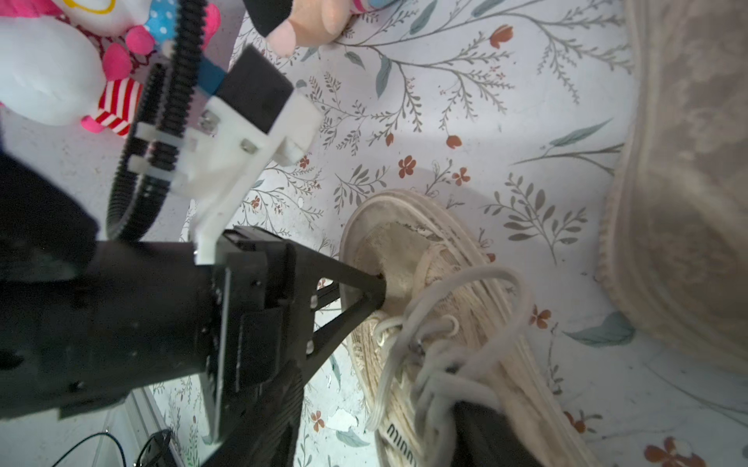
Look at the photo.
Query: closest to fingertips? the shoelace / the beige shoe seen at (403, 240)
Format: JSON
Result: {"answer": "shoelace"}
